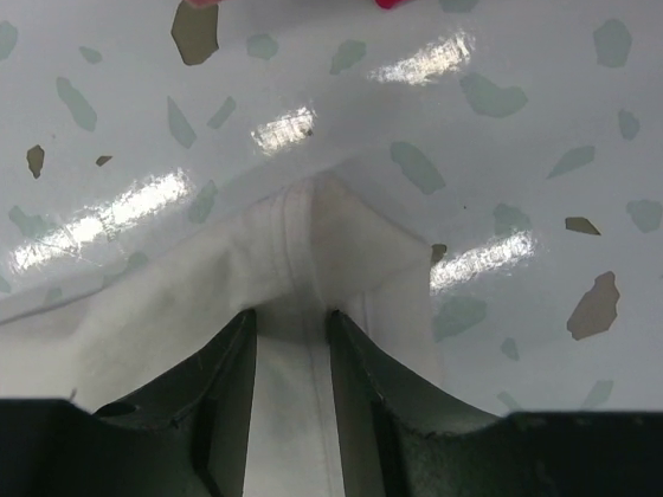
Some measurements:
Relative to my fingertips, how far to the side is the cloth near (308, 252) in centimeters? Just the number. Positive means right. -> +0.5
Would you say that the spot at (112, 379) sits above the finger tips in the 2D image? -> no
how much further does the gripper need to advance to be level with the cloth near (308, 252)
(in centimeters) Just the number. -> 1.8
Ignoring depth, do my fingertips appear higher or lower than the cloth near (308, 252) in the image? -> lower
